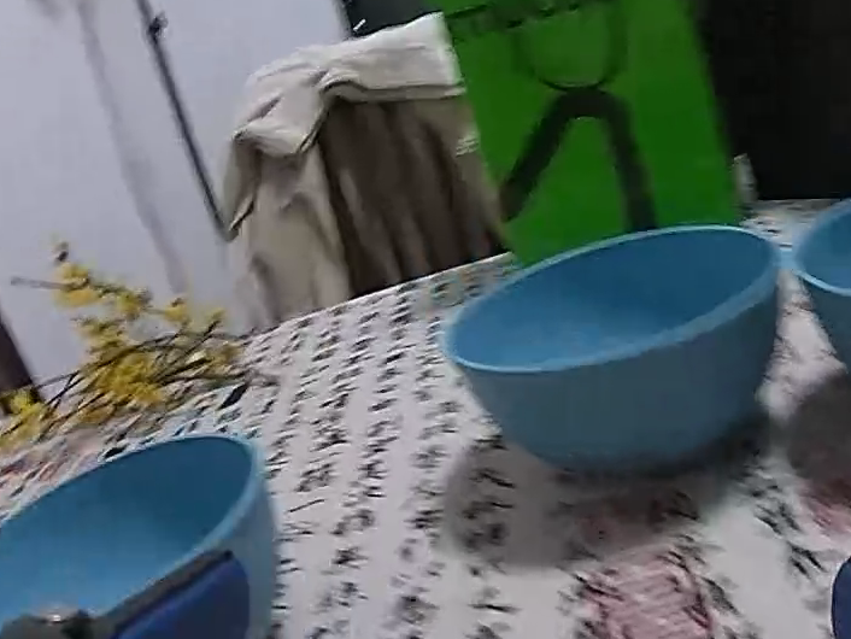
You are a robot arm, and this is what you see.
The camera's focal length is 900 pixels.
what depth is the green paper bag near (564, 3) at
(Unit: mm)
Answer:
601 mm
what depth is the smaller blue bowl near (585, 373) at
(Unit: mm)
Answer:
324 mm
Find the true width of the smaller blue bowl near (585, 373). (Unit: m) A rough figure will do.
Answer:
0.12 m
